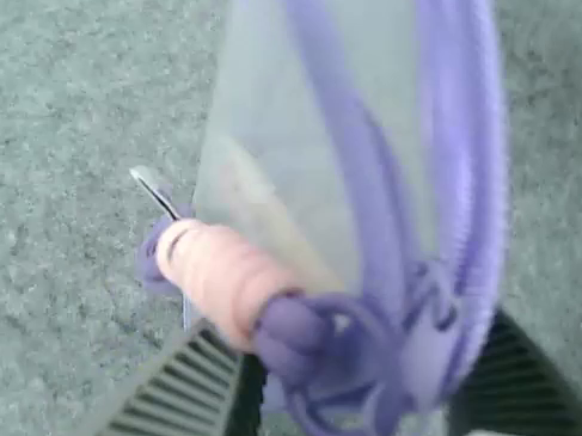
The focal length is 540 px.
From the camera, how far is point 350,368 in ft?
0.323

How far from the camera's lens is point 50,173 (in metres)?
0.300

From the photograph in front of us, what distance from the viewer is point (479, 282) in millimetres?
86

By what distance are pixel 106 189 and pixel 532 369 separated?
0.252m

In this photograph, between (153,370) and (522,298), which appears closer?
(153,370)

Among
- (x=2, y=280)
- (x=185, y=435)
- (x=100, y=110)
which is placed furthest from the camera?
(x=100, y=110)

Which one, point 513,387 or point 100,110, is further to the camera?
point 100,110

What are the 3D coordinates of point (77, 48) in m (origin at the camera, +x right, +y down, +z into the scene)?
(-0.127, -0.101, 0.328)

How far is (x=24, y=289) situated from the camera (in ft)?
0.911

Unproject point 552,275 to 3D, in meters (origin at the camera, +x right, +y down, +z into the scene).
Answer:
(0.143, 0.031, 0.289)

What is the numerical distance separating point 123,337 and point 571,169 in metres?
0.266

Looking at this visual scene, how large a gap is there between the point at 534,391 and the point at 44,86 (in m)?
0.311

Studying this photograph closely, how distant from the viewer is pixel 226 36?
0.336 metres

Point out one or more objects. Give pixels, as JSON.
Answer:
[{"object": "pouch", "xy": [325, 97]}]

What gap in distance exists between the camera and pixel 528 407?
0.281 feet

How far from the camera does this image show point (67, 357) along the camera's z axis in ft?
0.877

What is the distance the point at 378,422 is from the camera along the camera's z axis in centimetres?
9.3
